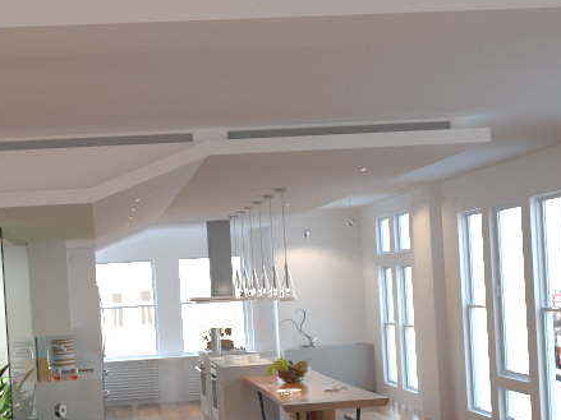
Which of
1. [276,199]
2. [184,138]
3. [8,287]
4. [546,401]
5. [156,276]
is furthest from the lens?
[156,276]

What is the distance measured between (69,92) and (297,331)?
11.3 m

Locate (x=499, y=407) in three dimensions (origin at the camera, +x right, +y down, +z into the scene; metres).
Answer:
(2.16, 1.97, 11.26)

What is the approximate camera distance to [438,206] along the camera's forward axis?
12956mm

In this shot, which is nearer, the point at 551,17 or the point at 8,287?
the point at 551,17

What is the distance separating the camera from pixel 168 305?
55.2ft

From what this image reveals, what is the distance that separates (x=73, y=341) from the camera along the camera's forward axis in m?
14.0

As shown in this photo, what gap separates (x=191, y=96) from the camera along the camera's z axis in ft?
19.5

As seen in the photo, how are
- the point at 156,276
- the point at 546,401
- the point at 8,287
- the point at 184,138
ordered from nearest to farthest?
the point at 184,138 < the point at 8,287 < the point at 546,401 < the point at 156,276

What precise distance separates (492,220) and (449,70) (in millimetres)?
5843

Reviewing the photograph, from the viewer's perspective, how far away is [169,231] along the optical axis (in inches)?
649

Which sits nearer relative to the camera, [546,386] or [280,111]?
[280,111]

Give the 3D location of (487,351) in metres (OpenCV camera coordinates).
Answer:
(2.13, 1.47, 11.77)

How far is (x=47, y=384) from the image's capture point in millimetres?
11505

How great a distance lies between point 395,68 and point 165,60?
120 centimetres

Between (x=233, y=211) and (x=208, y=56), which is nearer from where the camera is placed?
(x=208, y=56)

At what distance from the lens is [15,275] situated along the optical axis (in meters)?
9.87

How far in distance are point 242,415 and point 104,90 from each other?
7031mm

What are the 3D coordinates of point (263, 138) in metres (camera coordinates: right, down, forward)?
(-0.11, -0.44, 7.12)

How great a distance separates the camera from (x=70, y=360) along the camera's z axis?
13260 mm

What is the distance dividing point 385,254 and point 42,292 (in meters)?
5.50

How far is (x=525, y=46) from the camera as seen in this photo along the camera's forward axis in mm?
5244

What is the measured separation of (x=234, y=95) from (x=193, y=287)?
36.8 ft
